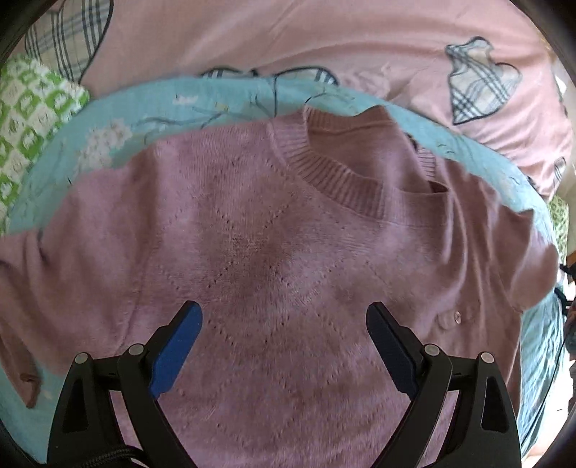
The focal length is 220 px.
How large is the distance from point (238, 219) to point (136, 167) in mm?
92

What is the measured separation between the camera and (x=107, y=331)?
9.4 cm

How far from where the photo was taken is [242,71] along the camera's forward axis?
229mm

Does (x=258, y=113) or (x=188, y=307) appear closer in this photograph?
(x=188, y=307)

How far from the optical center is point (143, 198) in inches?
5.07

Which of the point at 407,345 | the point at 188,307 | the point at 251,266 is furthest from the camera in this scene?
the point at 251,266

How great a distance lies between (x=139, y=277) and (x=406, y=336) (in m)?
0.144

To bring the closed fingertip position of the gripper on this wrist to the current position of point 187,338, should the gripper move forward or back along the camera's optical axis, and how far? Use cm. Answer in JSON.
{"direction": "back", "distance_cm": 4.6}

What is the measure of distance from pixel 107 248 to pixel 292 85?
0.798ft

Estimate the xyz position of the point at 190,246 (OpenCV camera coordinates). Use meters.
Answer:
(-0.057, 0.003, 0.127)

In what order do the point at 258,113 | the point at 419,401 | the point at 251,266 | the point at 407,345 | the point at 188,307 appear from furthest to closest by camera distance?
the point at 258,113 > the point at 251,266 > the point at 188,307 > the point at 407,345 > the point at 419,401

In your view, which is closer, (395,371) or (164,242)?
(395,371)

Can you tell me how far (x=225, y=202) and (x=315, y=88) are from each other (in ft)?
0.586

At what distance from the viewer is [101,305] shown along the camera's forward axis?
99mm

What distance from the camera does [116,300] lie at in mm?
105

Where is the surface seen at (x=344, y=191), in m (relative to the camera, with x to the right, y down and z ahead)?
(0.043, -0.036, 0.152)

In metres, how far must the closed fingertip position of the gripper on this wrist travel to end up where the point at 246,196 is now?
0.070

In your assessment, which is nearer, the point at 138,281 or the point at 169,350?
the point at 169,350

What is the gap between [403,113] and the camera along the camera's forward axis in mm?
235

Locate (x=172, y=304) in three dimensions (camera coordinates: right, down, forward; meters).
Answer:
(-0.064, 0.036, 0.113)

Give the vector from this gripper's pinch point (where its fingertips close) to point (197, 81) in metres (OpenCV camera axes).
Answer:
(-0.115, -0.247, 0.092)

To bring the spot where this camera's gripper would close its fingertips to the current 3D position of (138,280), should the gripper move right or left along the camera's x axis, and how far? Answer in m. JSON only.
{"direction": "left", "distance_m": 0.089}

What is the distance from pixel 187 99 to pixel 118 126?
0.297 ft

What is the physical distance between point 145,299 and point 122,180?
0.299 feet

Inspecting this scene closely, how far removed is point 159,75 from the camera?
0.660 feet

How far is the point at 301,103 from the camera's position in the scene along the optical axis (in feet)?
0.659

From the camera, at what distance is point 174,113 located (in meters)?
0.200
